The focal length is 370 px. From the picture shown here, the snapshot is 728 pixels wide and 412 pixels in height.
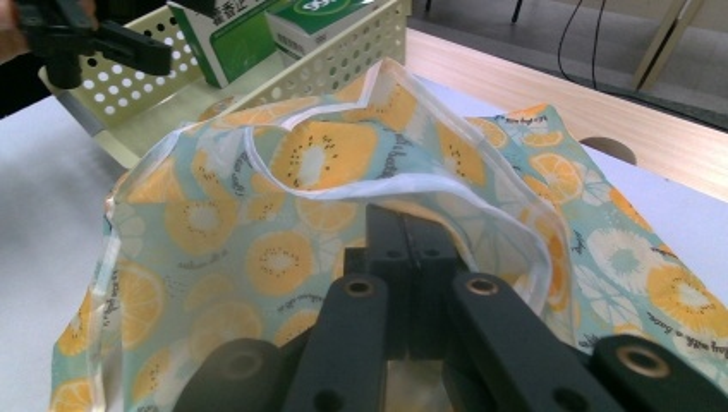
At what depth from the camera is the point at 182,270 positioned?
0.465 feet

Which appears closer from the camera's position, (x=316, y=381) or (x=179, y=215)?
(x=316, y=381)

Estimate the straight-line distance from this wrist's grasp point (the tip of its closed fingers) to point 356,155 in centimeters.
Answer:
4.1

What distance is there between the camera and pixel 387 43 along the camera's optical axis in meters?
0.358

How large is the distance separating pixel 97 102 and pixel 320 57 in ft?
0.795

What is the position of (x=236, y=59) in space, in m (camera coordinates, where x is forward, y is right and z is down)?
(0.414, -0.142, -0.163)

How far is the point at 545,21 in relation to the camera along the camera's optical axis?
159.2 cm

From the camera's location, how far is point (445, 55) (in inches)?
17.14

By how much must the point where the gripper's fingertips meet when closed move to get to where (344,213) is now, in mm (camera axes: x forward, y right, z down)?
(17, -15, -4)

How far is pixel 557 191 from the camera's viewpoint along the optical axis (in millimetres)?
254

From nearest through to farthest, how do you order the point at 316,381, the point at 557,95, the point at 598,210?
the point at 316,381, the point at 598,210, the point at 557,95

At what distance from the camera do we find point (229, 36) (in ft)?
1.292

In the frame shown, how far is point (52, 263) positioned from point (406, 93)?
32.3 cm

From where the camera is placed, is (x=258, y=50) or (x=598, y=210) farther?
(x=258, y=50)

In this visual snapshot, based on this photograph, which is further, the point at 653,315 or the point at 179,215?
the point at 653,315

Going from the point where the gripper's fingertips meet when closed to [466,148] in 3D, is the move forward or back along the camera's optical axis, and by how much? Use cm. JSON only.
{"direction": "forward", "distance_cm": 4.4}

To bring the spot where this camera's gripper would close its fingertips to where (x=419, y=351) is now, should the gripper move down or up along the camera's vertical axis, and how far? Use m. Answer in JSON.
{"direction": "down", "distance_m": 0.025}

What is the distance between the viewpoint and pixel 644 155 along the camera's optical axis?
320mm

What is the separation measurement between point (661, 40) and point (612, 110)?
44.66 inches

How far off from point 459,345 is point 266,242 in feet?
0.293

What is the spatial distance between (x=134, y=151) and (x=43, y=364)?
0.200 m

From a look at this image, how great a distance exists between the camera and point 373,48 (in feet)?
1.137

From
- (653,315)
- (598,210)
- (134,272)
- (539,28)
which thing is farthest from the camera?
(539,28)

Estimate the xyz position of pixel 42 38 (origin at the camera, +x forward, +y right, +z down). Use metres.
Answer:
(0.216, -0.187, -0.097)

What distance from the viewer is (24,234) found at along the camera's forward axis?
0.327 meters

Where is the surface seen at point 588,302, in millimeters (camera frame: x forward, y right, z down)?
(207, 125, 54)

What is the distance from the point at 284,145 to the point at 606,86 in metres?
1.509
